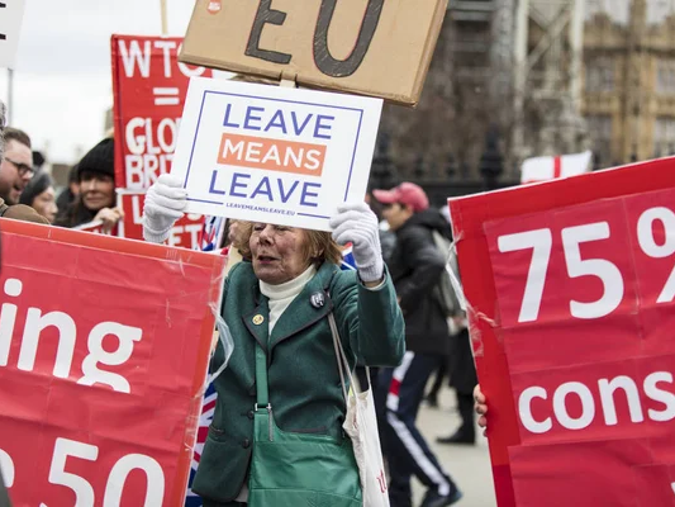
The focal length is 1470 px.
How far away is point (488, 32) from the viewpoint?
195 ft

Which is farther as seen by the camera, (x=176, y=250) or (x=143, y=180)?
(x=143, y=180)

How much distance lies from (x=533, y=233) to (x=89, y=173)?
349 centimetres

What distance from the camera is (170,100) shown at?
6.65 meters

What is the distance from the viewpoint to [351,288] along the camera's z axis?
4.31 meters

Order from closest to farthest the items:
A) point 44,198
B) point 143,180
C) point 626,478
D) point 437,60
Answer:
point 626,478, point 143,180, point 44,198, point 437,60

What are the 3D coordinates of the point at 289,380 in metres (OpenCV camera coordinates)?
(-0.14, 0.37, 4.22)

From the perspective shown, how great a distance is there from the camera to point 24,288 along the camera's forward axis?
4.11 m

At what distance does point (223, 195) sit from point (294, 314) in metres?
0.43

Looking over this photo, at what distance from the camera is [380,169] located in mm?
16200

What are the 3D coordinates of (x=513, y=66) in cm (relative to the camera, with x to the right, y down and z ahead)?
(608, -645, 5062)

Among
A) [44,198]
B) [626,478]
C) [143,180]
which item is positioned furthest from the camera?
[44,198]

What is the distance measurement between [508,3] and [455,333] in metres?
46.9

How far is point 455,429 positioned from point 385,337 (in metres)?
8.81

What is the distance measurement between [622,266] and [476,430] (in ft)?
29.3

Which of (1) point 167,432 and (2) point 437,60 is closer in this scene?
(1) point 167,432

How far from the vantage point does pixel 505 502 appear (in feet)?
13.8

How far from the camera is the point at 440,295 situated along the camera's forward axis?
965 centimetres

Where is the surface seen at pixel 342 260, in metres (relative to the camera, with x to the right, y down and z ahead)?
(0.02, 0.02, 4.98)

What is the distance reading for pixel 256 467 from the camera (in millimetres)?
4173

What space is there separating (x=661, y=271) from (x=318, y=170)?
99cm

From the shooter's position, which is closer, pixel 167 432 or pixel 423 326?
pixel 167 432

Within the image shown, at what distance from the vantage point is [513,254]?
13.6 feet
